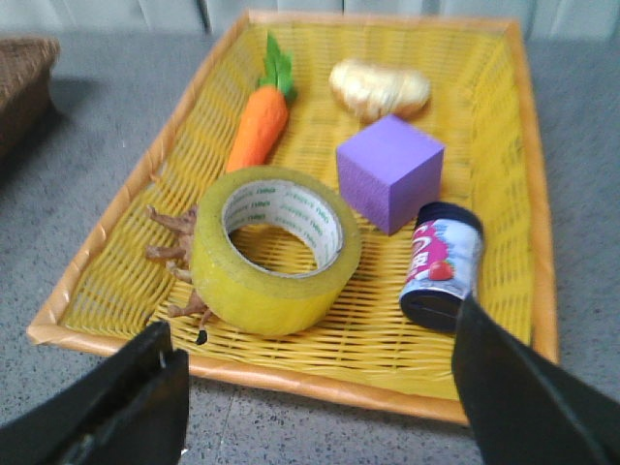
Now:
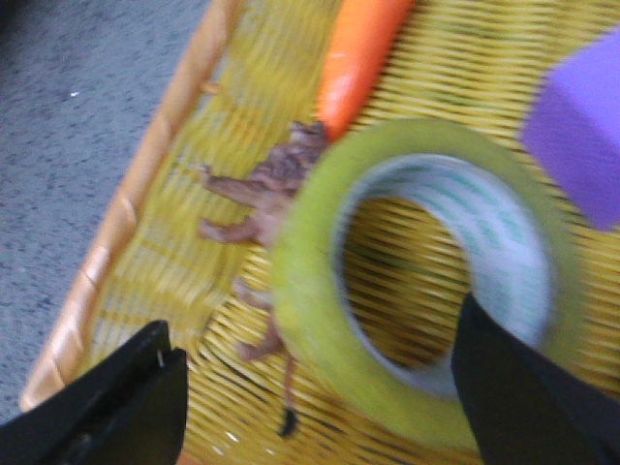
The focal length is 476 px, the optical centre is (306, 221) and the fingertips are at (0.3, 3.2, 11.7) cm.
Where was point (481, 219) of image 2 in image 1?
[311, 220]
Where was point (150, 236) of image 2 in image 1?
[114, 250]
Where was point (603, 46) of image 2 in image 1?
[367, 131]
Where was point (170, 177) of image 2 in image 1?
[128, 220]
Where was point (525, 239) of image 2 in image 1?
[329, 218]
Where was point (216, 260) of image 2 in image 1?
[155, 273]
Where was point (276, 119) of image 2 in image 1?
[195, 198]
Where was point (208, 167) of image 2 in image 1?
[153, 207]
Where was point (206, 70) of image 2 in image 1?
[153, 169]
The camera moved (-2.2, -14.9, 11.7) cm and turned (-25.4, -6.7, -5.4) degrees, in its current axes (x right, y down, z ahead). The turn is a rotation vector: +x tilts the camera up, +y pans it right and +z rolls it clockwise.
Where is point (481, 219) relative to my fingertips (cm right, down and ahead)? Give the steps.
Match in image 1: (311, 220)
Lens distortion: small
Corrected for the turn = (311, 220) rotated by (25.4, 6.7, 5.4) degrees = (382, -4)
Shift in y = -4 - 219 = -223 px
Pixels from centre = -4 - 221 = -225 px
Depth = (focal length * move down - pixels from centre * move ahead) / shift = (476 * (-14.9) - (-225) * 11.7) / (-223) = (-7092.4 - (-2632.5)) / (-223) = -4459.9 / (-223) = 20.0 cm
Right of the camera = (x - centre x) * depth / focal length = (481 - 306) * 20.0 / 476 = 7.4 cm
Down from the camera = (y - centre y) * depth / focal length = (219 - 221) * 20.0 / 476 = -0.1 cm
From the fingertips = (right, down, depth) - fingertips = (7.4, -0.1, 20.0) - (0.3, 3.2, 11.7) = (7.1, -3.3, 8.3) cm
Would closing now pinch that exact spot? no
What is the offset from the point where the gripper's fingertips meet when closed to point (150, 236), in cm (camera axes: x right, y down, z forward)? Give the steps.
Match in image 1: (114, 250)
Lens distortion: small
Corrected for the turn = (114, 250) rotated by (25.4, 6.7, 5.4) degrees = (172, 16)
Shift in y = 16 - 236 = -220 px
Pixels from centre = 16 - 221 = -205 px
Depth = (focal length * move down - pixels from centre * move ahead) / shift = (476 * (-14.9) - (-205) * 11.7) / (-220) = (-7092.4 - (-2398.5)) / (-220) = -4693.9 / (-220) = 21.3 cm
Right of the camera = (x - centre x) * depth / focal length = (150 - 306) * 21.3 / 476 = -7.0 cm
Down from the camera = (y - centre y) * depth / focal length = (236 - 221) * 21.3 / 476 = 0.7 cm
From the fingertips = (right, down, depth) - fingertips = (-7.0, 0.7, 21.3) - (0.3, 3.2, 11.7) = (-7.3, -2.5, 9.6) cm
Would closing now pinch that exact spot? no
